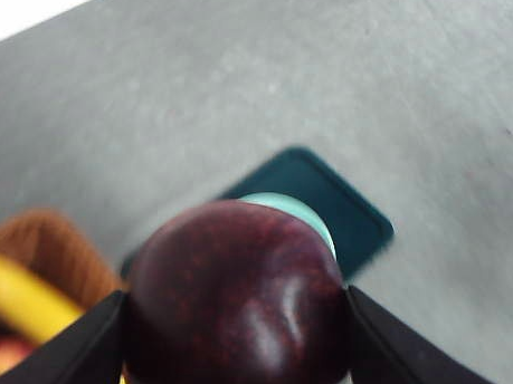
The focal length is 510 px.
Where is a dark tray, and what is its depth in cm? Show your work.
Location: (341, 214)
Edges: (257, 169), (380, 250)
Size in the image = √((380 - 257)² + (250 - 169)²) = 147 px
Physical size ≈ 16.4 cm
Distance from the camera = focal length · physical size / size in the image = 510 · 16.4 / 147 = 56.9 cm
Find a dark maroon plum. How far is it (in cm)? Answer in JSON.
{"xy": [238, 322], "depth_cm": 10.1}
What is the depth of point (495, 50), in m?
0.74
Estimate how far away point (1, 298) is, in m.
0.42
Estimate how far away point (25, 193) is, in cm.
55.1
